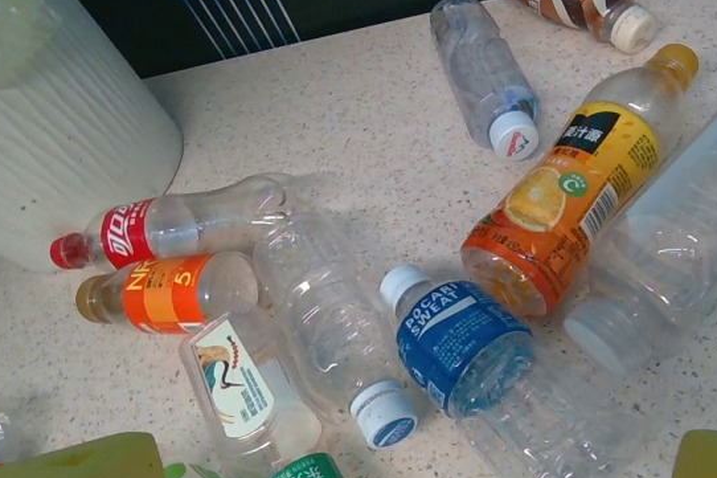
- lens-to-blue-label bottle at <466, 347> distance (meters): 0.251
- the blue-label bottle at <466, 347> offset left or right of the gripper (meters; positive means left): -0.026
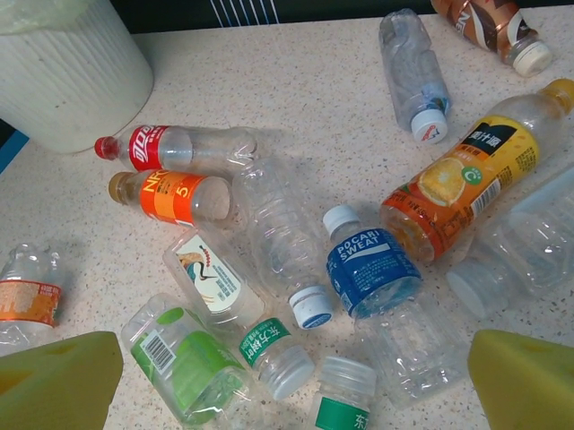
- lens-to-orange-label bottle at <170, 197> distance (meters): 0.352
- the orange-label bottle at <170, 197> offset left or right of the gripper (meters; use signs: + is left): 0.120
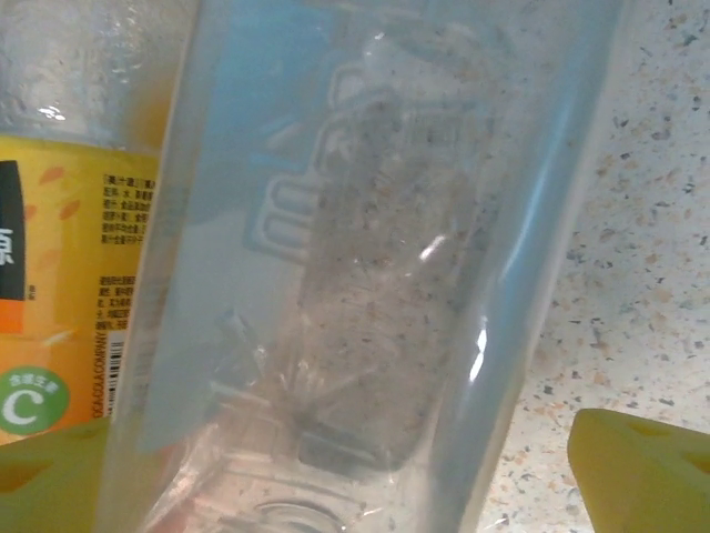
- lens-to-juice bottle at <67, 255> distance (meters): 0.098
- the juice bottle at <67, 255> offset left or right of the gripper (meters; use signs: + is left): 0.067
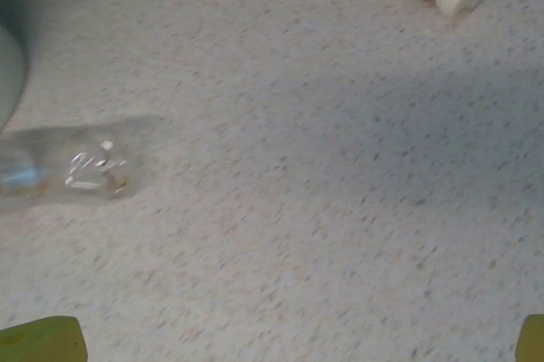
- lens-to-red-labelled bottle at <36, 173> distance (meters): 0.341
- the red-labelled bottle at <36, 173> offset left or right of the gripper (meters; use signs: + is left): 0.204
